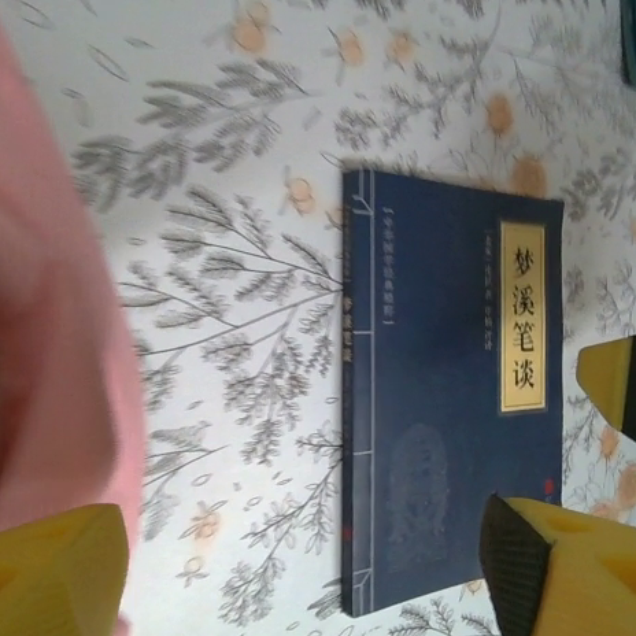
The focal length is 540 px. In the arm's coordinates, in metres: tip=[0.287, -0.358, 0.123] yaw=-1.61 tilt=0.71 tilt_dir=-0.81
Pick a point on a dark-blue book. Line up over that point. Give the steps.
Dark-blue book: pixel (453, 267)
Spot straight below the gripper: (151, 442)
Error right in the image: about 0.133 m
Error up in the image: about 0.066 m
Image right, in the arm's axes = (cos(yaw), sin(yaw)) = (cos(-1.61), sin(-1.61)) = (-0.039, -0.999)
Image up, in the arm's axes = (-sin(yaw), cos(yaw)) = (0.999, -0.039)
Move = error right * image right + error up * image up = 0.133 * (-0.039, -0.999) + 0.066 * (0.999, -0.039) = (0.061, -0.135) m
Target = tip + move = (0.287, -0.358) + (0.061, -0.135) = (0.348, -0.493) m
Distance to move = sqrt(0.061^2 + (-0.135)^2) = 0.148 m
Lined up already (within 0.02 m)? 0.148 >= 0.02, so no
